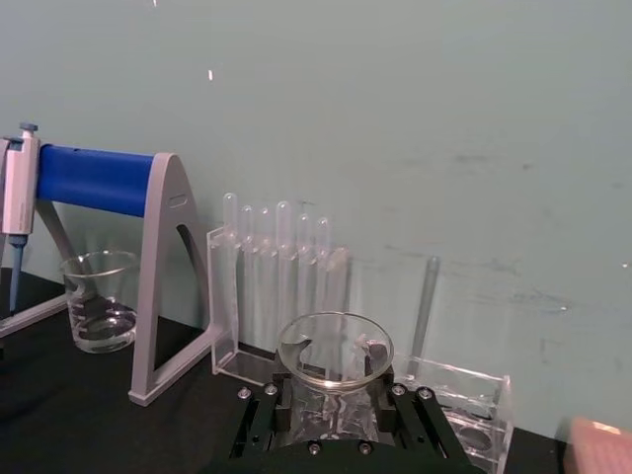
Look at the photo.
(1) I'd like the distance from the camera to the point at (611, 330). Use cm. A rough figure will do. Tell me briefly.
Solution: The z-distance from the camera to the point at (611, 330) is 36 centimetres.
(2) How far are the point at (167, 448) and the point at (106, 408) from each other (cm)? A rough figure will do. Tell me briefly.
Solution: The straight-line distance between the point at (167, 448) and the point at (106, 408) is 10 centimetres.
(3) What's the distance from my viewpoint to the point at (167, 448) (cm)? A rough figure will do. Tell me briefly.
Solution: The range from the camera to the point at (167, 448) is 38 centimetres.
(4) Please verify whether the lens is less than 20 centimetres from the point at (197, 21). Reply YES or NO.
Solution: NO.
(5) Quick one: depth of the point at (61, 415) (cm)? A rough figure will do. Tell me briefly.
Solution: The point at (61, 415) appears at a camera distance of 42 centimetres.
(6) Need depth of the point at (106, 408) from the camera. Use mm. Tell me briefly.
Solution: Looking through the camera, the point at (106, 408) is about 428 millimetres away.
